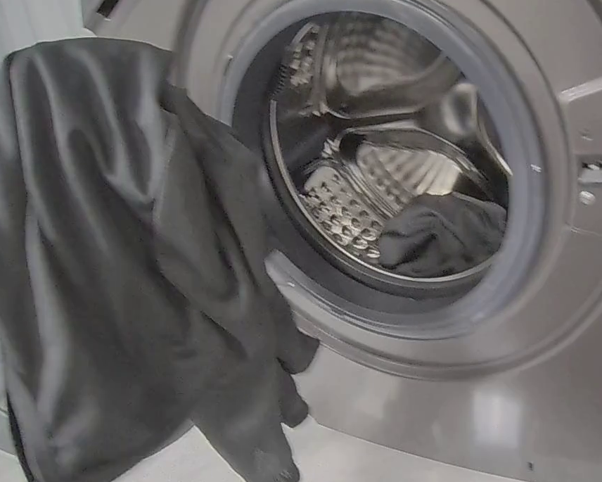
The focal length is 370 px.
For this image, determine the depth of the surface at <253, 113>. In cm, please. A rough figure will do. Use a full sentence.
Along the camera's viewing axis, the surface at <253, 113> is 39cm out.
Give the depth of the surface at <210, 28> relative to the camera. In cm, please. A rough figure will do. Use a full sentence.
The surface at <210, 28> has a depth from the camera of 33cm.
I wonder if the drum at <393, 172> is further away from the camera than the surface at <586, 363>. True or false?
True.
